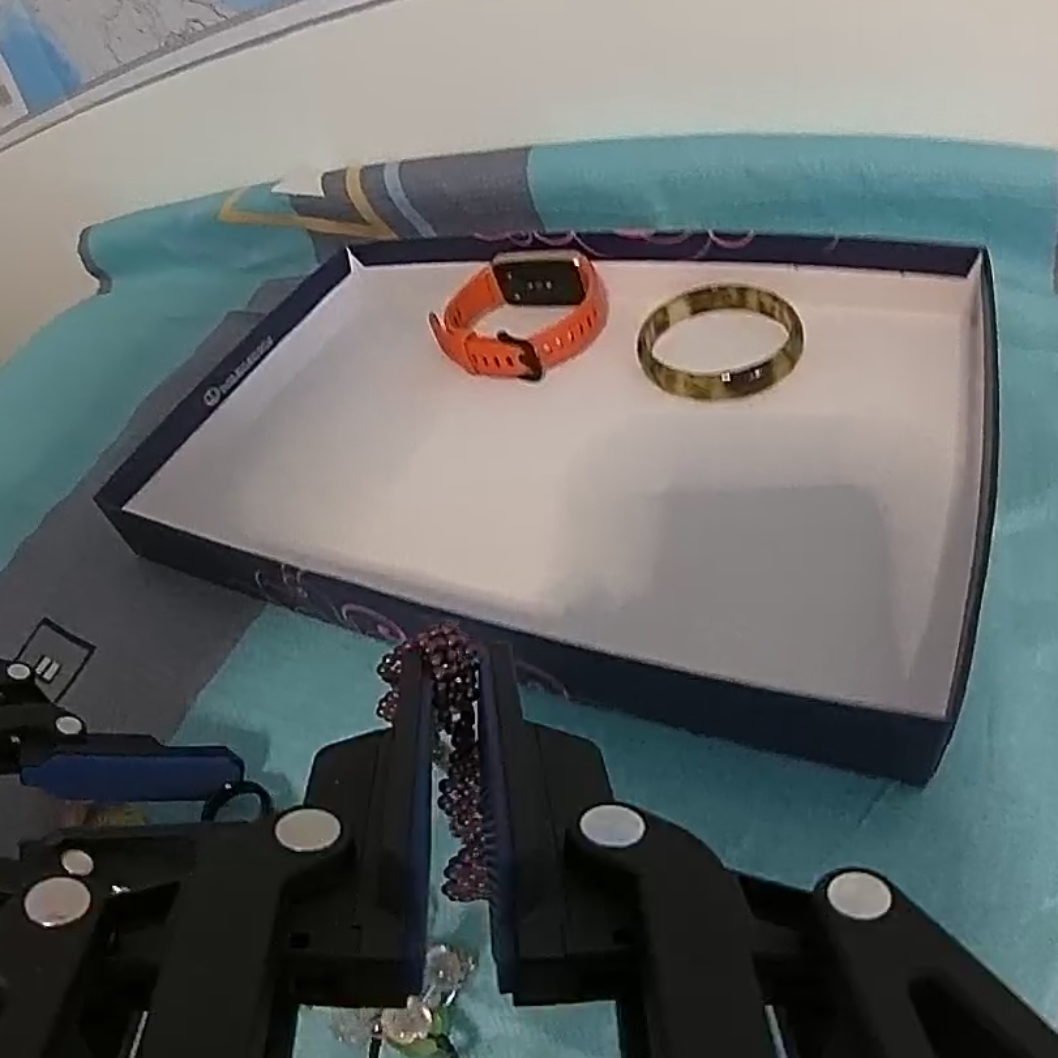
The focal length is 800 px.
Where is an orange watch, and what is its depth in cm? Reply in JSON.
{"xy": [514, 279], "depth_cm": 33.6}
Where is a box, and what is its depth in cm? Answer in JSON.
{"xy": [767, 568], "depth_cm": 20.8}
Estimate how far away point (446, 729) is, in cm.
10.7
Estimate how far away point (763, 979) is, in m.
0.065
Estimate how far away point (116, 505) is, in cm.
30.2
